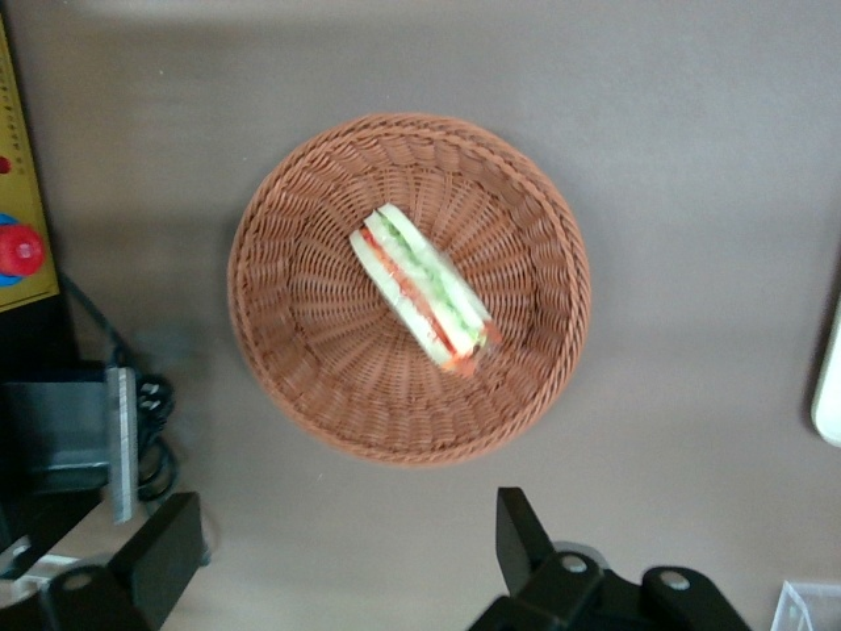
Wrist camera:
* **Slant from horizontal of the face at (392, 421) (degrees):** 54
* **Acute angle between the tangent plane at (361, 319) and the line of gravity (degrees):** 88
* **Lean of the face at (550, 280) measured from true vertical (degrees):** 24
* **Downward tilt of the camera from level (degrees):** 73
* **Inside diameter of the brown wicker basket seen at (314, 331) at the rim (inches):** 11
